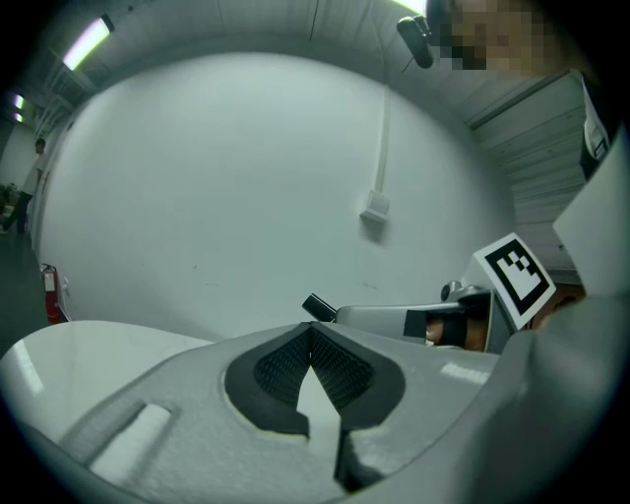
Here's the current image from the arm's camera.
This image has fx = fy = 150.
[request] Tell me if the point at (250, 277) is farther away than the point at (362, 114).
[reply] no
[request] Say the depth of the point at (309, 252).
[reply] Somewhere near 46.0 centimetres.
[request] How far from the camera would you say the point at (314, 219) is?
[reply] It's about 46.3 centimetres away.
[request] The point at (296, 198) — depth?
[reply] Depth: 45.5 centimetres.
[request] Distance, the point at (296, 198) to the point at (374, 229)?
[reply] Roughly 28.5 centimetres in a straight line.
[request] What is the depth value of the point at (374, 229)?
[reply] The point at (374, 229) sits about 49.7 centimetres away.
